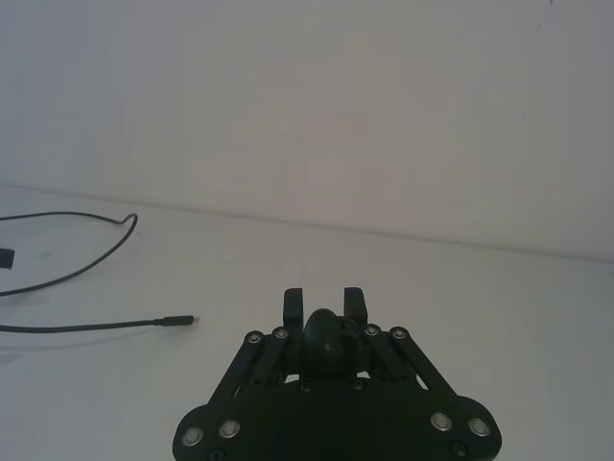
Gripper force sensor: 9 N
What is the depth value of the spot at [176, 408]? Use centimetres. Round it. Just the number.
31
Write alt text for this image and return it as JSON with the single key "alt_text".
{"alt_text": "A dark robotic gripper over a plain white surface, with black cables at the left and a blank wall behind."}
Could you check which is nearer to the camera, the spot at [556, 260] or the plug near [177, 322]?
plug near [177, 322]
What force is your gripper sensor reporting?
The gripper force sensor is reporting 9 N.
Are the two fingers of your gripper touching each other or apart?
Apart
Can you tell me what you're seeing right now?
I see my dark gripper in front of a mostly bare white surface, with black cables lying to the left and a plain pale wall behind.
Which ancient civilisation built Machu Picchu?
Machu Picchu was built by the Inca.
